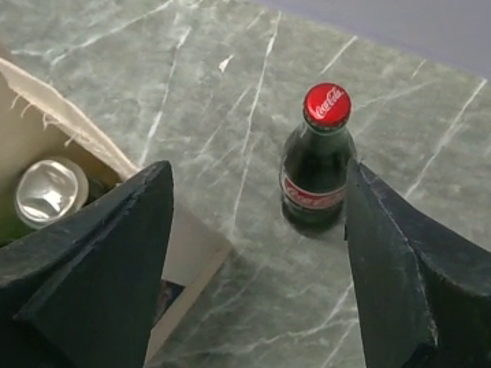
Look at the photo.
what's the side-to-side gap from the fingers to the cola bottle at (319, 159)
33 mm right
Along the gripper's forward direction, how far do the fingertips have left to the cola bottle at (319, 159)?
121 mm
